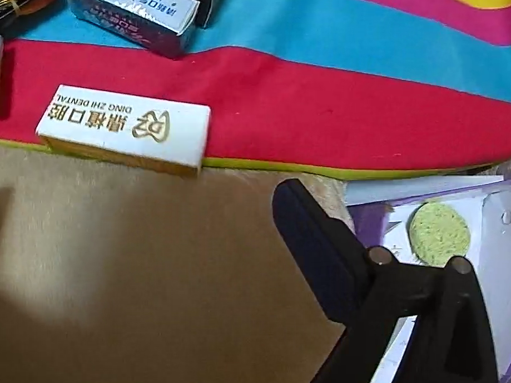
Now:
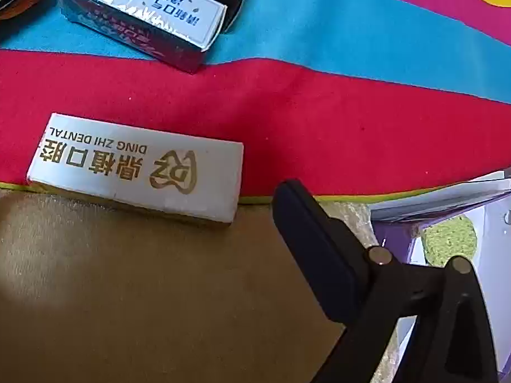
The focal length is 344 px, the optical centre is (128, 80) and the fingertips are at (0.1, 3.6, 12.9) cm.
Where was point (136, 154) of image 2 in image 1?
[122, 113]
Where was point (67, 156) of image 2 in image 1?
[68, 115]
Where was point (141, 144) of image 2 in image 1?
[127, 106]
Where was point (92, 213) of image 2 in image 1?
[86, 163]
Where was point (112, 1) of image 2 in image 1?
out of view
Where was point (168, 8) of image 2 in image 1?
[152, 2]
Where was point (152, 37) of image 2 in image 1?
[139, 26]
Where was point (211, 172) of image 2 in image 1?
[181, 127]
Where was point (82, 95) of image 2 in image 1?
[84, 74]
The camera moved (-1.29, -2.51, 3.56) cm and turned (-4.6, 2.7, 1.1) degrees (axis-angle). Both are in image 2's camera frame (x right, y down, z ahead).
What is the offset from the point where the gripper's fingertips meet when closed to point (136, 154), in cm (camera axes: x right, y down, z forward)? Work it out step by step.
In image 1: (122, 113)
Lens distortion: small
Without the rotation = (122, 113) rotated by (4.6, -2.7, -1.1) degrees = (106, 86)
Parallax in y = 86 - 154 = -68 px
Pixels from centre = 86 - 80 = 6 px
Depth = (focal length · move down - pixels from centre · move ahead) / parallax = (344 · (-2.51) - 6 · 3.56) / (-68) = (-863.44 - 21.36) / (-68) = -884.8 / (-68) = 13.0 cm
Right of the camera = (x - centre x) · depth / focal length = (136 - 128) · 13.0 / 344 = 0.3 cm
Down from the camera = (y - centre y) · depth / focal length = (154 - 80) · 13.0 / 344 = 2.8 cm
Offset = (right, down, depth) - fingertips = (0.3, 2.8, 13.0) - (0.1, 3.6, 12.9) = (0.2, -0.8, 0.1) cm
Between the fingers? yes
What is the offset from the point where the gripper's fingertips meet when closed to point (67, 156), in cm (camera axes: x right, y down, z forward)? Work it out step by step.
In image 1: (68, 115)
Lens distortion: small
Without the rotation = (68, 115) rotated by (4.6, -2.7, -1.1) degrees = (52, 89)
Parallax in y = 89 - 156 = -67 px
Pixels from centre = 89 - 80 = 9 px
Depth = (focal length · move down - pixels from centre · move ahead) / parallax = (344 · (-2.51) - 9 · 3.56) / (-67) = (-863.44 - 32.04) / (-67) = -895.48 / (-67) = 13.4 cm
Right of the camera ≈ -2.5 cm
Down from the camera ≈ 3.1 cm
Offset = (right, down, depth) - fingertips = (-2.5, 3.1, 13.4) - (0.1, 3.6, 12.9) = (-2.6, -0.5, 0.5) cm
Between the fingers? maybe
